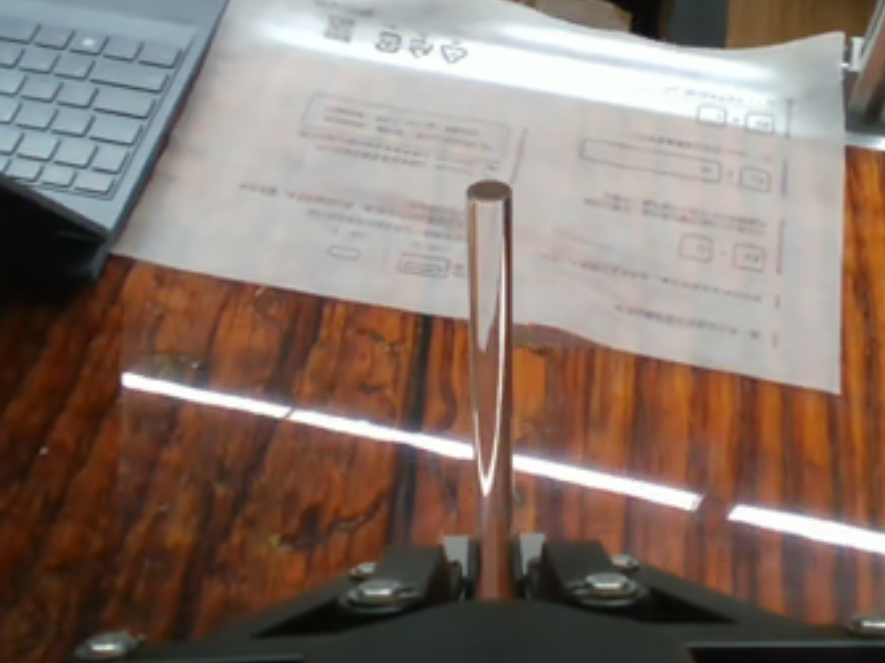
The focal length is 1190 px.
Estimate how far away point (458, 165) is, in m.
0.61
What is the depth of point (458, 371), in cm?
53.4
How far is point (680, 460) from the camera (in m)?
0.51
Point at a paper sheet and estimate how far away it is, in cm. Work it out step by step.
Position in the image: (392, 91)
Edge pixels: (192, 92), (841, 215)
Size in the image = sqrt((841 - 192)^2 + (215 - 92)^2) = 661 px
True size ≈ 34.4 cm
Depth = focal length * true size / size in the image = 1190 * 34.4 / 661 = 61.9 cm
